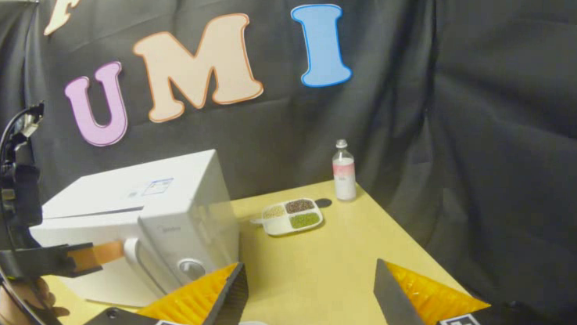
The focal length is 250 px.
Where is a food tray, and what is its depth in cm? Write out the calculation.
Position in the image: (292, 215)
Edges: (261, 223), (320, 211)
Apparent size = √((320 − 261)² + (223 − 211)²) = 60 px
True size ≈ 16.2 cm
Depth = focal length × true size / apparent size = 250 × 16.2 / 60 = 67.5 cm
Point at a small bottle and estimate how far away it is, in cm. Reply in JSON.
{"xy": [343, 170], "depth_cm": 66.3}
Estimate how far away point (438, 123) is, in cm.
78.3
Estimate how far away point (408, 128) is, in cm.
82.1
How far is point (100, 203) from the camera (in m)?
0.324
